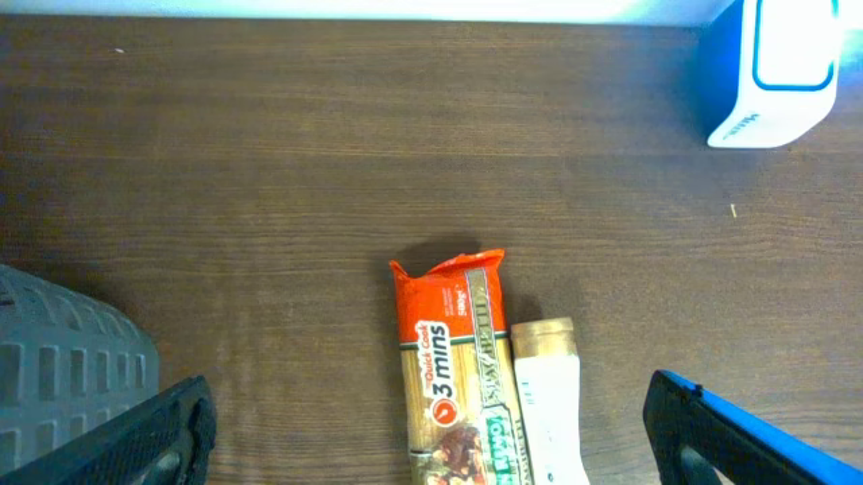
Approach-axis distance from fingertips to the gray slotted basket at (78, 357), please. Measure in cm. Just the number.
11.0

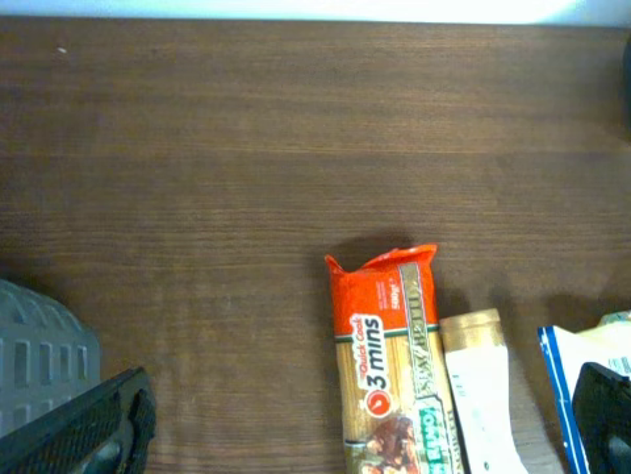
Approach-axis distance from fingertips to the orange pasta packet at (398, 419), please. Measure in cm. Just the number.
15.1

